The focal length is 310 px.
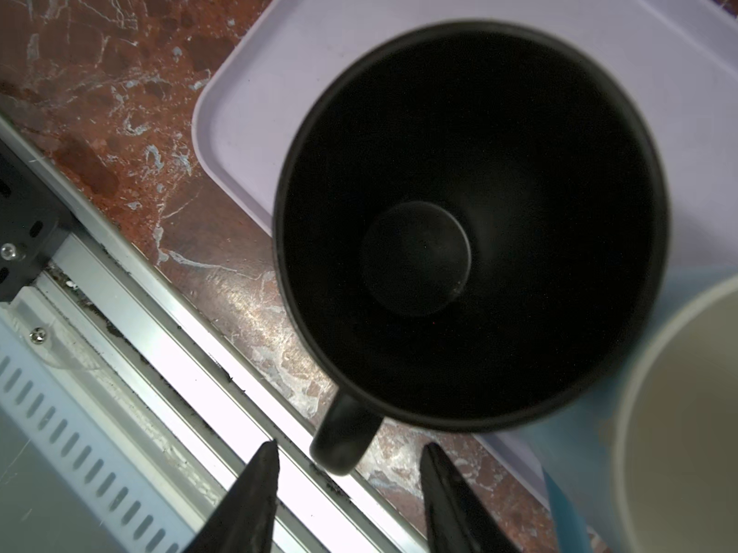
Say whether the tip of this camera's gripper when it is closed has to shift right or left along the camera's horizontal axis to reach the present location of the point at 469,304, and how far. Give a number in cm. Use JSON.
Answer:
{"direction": "right", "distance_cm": 5.4}

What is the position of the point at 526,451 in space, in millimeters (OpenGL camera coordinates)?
(82, -86, -169)

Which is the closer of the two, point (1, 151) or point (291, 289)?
point (291, 289)

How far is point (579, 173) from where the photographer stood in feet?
0.296

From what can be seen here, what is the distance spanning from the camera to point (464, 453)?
0.569ft

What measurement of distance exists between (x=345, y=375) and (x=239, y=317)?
12.9 centimetres

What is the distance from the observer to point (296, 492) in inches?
6.92

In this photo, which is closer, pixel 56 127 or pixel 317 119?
pixel 317 119

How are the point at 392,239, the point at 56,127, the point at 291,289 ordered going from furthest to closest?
the point at 56,127 → the point at 392,239 → the point at 291,289

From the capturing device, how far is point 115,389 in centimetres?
17.8

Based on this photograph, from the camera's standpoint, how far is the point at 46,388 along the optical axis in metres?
0.180

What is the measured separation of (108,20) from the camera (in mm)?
189

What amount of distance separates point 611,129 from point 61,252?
27.6 centimetres

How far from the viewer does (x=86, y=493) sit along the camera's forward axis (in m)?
0.177

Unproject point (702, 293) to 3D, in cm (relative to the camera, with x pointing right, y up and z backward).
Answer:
(6.7, -0.3, -6.9)

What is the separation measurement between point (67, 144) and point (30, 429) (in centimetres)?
17.2

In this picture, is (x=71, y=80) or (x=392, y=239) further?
(x=71, y=80)

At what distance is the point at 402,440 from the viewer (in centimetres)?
17.6

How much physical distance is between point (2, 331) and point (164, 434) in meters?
0.126

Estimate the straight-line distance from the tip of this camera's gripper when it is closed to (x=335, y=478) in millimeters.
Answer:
99

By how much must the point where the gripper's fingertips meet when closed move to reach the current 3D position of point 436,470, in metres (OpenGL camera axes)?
(0.025, 0.005, 0.013)

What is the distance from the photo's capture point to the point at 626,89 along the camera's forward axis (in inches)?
6.85

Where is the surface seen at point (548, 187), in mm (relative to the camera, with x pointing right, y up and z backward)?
(56, 26, -103)

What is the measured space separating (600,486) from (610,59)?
19.6 cm

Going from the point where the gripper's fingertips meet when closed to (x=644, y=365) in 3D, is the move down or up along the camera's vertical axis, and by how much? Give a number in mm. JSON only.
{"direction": "up", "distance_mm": 34}

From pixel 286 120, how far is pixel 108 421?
0.202m

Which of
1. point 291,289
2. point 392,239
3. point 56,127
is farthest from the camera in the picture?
point 56,127
